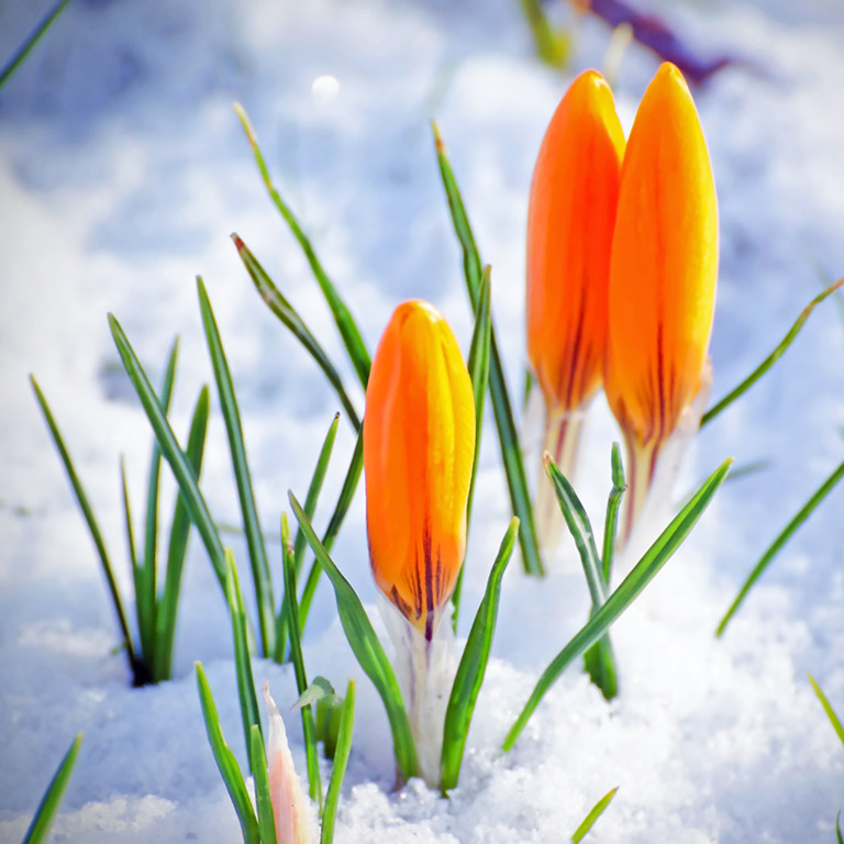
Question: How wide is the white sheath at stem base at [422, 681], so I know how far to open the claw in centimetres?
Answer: 0.6cm

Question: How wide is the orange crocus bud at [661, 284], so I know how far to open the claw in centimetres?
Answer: 1.2cm

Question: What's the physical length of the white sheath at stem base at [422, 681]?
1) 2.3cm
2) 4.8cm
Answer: 1

